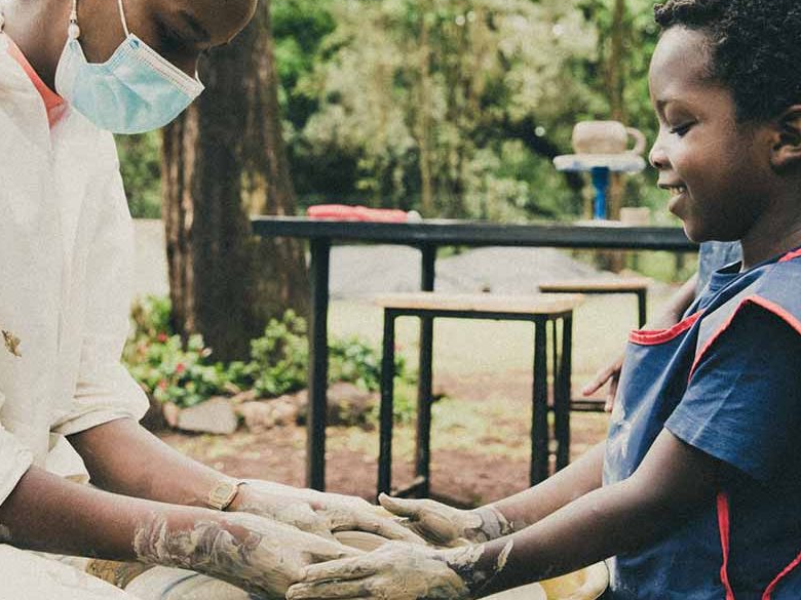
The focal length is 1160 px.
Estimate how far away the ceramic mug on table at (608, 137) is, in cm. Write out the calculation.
Endpoints: (570, 138), (645, 138)
Physical span ≈ 27.5 cm
Span in the image = 645 - 570 = 75 px
Depth = focal length * physical span / span in the image = 1160 * 27.5 / 75 = 425.3 cm
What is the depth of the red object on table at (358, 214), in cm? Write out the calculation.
Endpoints: (306, 212), (411, 214)
Physical span ≈ 36.4 cm
Span in the image = sqrt((411 - 306)^2 + (214 - 212)^2) = 105 px
Depth = focal length * physical span / span in the image = 1160 * 36.4 / 105 = 402.1 cm
